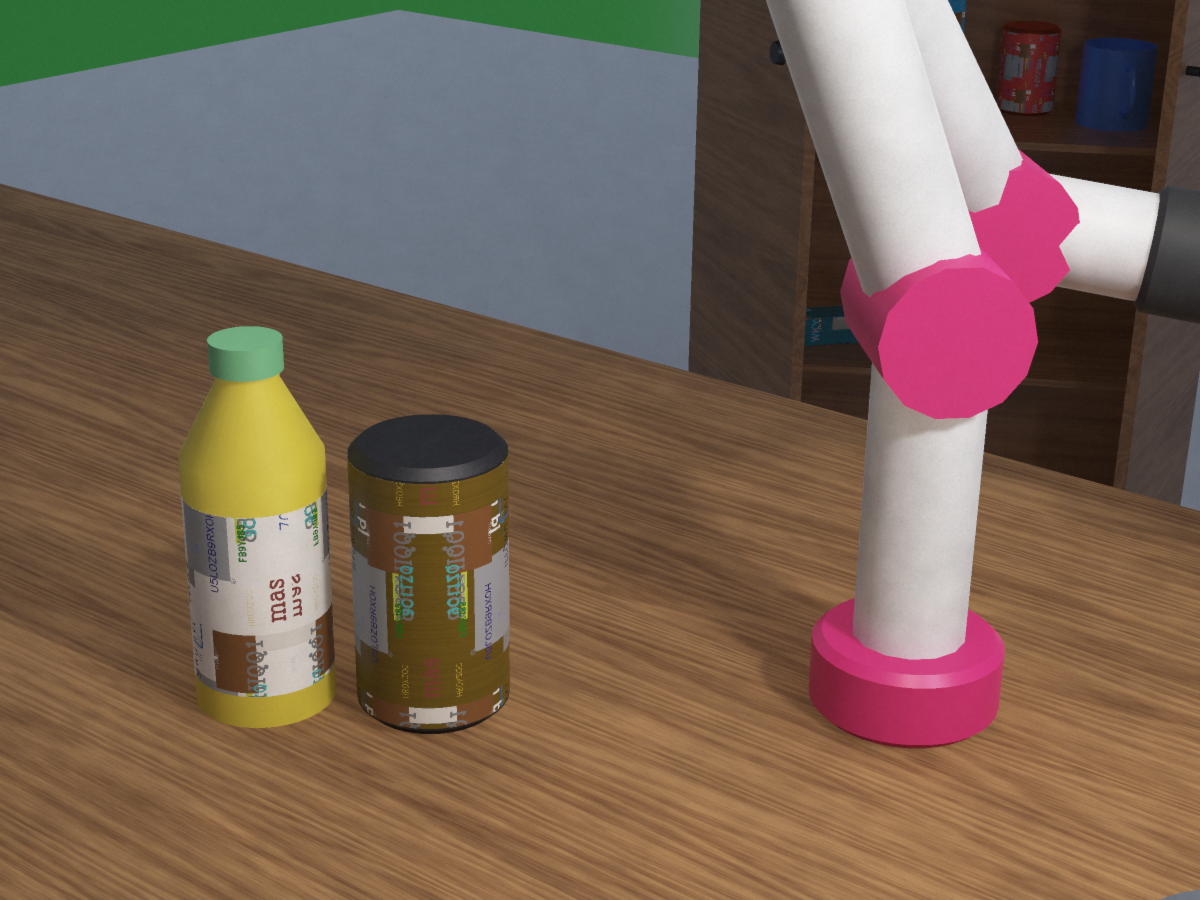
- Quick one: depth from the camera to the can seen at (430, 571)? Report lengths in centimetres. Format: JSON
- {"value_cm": 77.3}
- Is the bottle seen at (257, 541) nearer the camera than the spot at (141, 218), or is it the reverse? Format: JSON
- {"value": "bottle seen at (257, 541)"}
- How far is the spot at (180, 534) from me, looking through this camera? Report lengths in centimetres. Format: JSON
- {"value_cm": 98.4}
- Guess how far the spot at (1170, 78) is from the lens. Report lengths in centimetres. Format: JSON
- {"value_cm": 200.4}
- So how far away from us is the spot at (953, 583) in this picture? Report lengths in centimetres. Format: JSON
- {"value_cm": 79.2}
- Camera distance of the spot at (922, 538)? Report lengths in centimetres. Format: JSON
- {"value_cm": 77.9}
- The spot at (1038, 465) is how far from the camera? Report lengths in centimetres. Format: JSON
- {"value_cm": 274.5}
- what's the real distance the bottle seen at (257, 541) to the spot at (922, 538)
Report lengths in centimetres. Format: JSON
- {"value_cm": 27.0}
